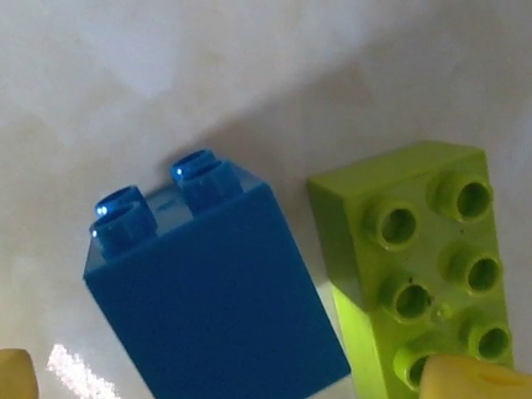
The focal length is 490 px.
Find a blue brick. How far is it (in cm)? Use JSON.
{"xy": [207, 325], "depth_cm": 8.3}
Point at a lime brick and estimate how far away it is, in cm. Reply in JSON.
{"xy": [417, 282], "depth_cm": 9.7}
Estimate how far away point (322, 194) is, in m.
0.103
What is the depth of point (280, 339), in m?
0.086
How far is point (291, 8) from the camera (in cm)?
10.1
